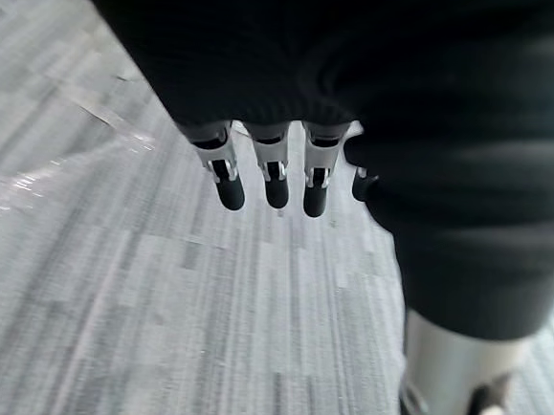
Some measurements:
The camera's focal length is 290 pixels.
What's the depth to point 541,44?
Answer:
roughly 4.6 cm
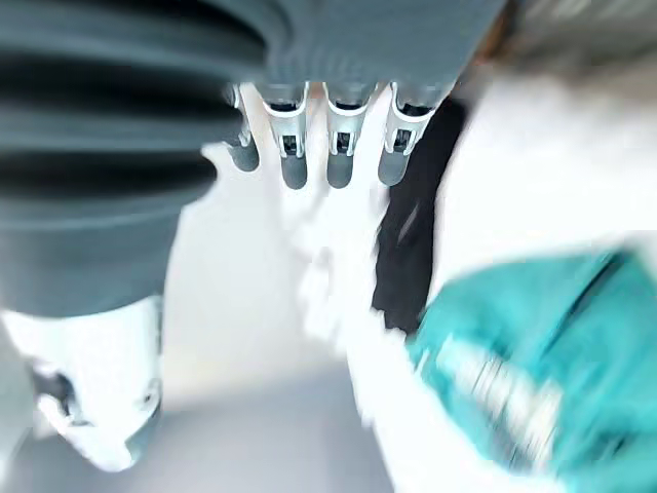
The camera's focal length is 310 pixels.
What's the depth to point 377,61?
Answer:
roughly 6.9 cm
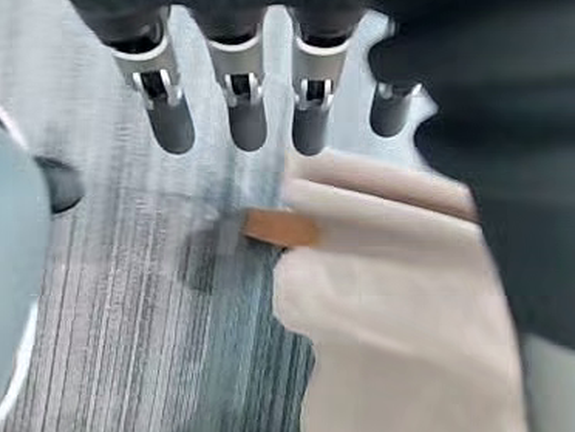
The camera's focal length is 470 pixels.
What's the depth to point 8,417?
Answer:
roughly 54.4 cm
